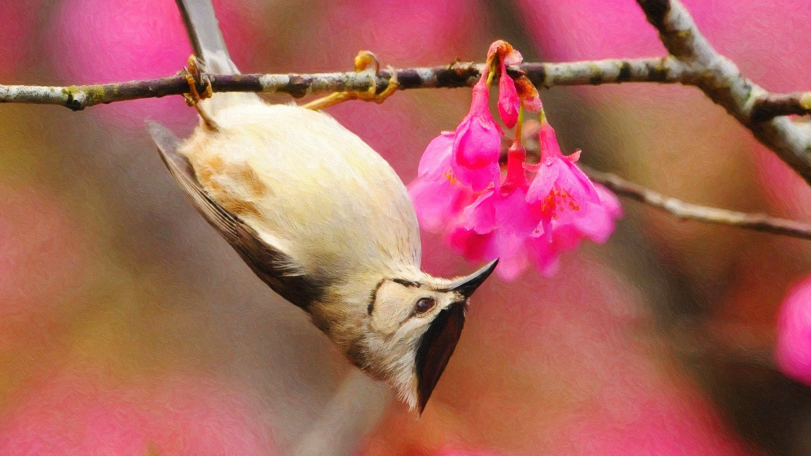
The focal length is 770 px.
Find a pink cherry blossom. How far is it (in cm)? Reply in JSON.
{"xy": [558, 185], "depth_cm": 16.0}
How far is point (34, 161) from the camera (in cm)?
23.8
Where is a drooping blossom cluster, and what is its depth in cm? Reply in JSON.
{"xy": [512, 188], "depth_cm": 16.3}
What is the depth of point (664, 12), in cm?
17.1
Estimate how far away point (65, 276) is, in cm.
24.2
